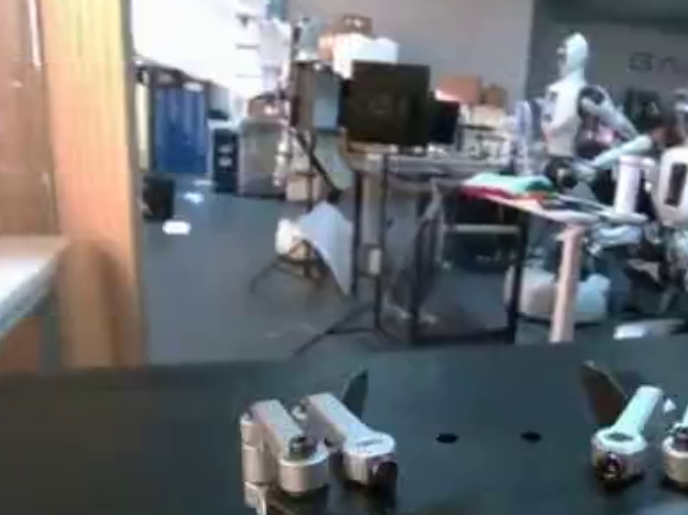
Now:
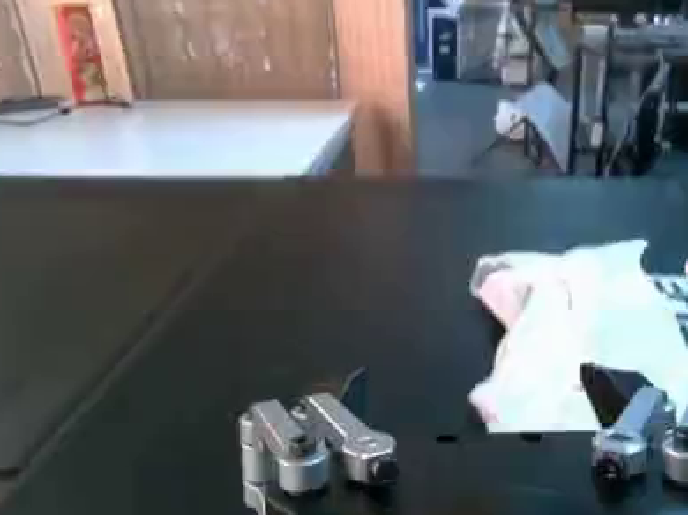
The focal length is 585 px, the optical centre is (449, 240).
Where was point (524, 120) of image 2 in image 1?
[304, 242]
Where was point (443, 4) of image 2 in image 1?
[225, 116]
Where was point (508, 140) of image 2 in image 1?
[289, 260]
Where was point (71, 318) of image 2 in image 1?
out of view
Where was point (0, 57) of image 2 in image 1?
out of view
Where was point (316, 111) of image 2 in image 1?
[2, 256]
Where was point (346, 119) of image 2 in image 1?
[42, 267]
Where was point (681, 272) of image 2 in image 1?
hidden
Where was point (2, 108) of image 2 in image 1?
out of view
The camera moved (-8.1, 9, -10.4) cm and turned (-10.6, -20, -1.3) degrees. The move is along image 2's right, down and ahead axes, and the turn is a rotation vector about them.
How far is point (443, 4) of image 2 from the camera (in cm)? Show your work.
In image 1: (225, 116)
Lens distortion: small
Corrected for the turn = (225, 116) rotated by (10.6, 20, 1.3) degrees = (438, 6)
Parallax in x = 438 - 443 = -5 px, too small to triangulate
Estimated depth ≈ 617.5 cm
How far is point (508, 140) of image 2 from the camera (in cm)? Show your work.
In image 1: (289, 260)
Lens distortion: small
Corrected for the turn = (289, 260) rotated by (10.6, 20, 1.3) degrees = (498, 150)
Parallax in x = 498 - 508 = -10 px
Pixels from centre = 498 - 449 = 49 px
Depth = (focal length × move right - pixels from centre × move ahead) / parallax = (585 × (-8.1) - 49 × (-10.4)) / (-10) = (-4738.5 - (-509.6)) / (-10) = -4228.9 / (-10) = 422.9 cm
